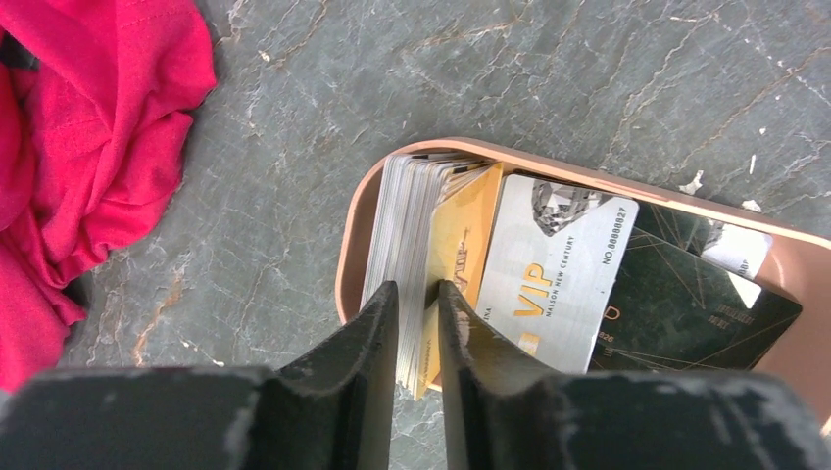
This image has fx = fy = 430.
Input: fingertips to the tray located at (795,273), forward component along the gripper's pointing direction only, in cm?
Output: 1.5 centimetres
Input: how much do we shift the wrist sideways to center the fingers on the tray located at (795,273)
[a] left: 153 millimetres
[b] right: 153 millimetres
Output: [b] right: 153 millimetres
